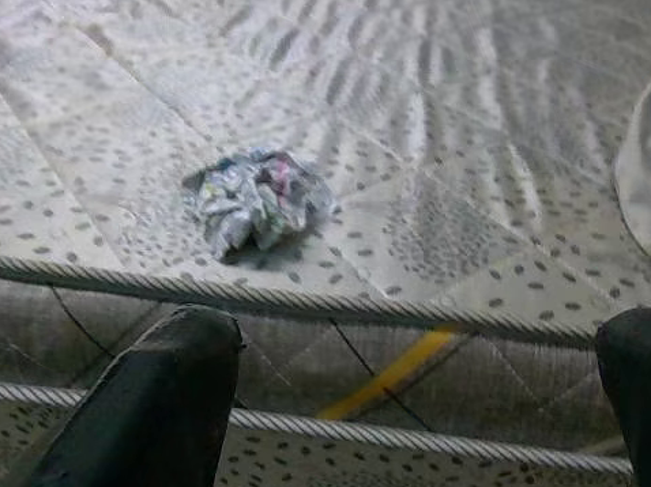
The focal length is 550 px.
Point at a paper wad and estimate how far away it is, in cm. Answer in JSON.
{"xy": [255, 196], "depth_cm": 30.5}
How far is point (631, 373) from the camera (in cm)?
9.1
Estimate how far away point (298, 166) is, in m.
0.34
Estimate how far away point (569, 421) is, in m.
0.30
